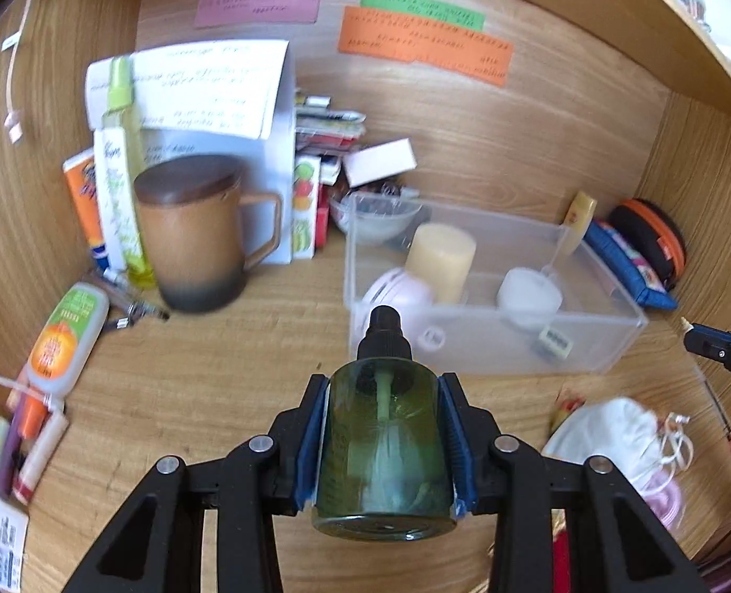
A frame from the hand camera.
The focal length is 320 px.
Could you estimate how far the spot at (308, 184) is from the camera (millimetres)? approx. 282 millimetres
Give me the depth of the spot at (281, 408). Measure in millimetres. approx. 201 millimetres
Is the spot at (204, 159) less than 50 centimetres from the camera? yes
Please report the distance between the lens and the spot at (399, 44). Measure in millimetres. approx. 285 millimetres
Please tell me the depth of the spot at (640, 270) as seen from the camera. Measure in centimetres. approx. 31.5 centimetres
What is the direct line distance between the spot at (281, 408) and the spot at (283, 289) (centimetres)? approx. 12.5 centimetres
